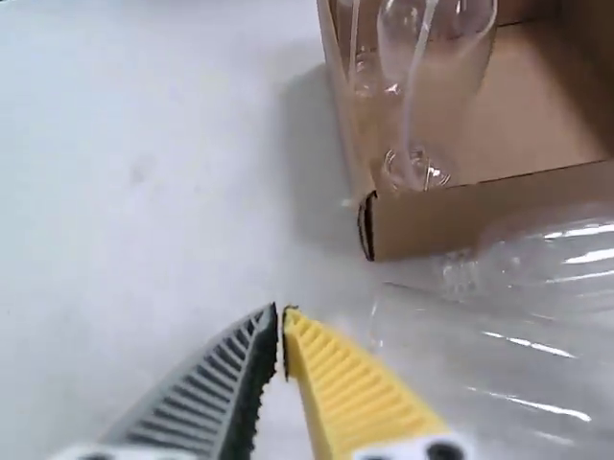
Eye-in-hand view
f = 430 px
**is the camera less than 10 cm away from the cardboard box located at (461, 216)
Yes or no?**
no

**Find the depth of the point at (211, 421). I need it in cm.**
8.6 cm

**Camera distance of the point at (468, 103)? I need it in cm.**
25.2 cm

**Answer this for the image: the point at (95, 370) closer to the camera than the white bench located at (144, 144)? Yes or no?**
yes

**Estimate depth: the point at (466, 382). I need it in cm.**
17.1 cm

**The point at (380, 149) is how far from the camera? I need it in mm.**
238 mm

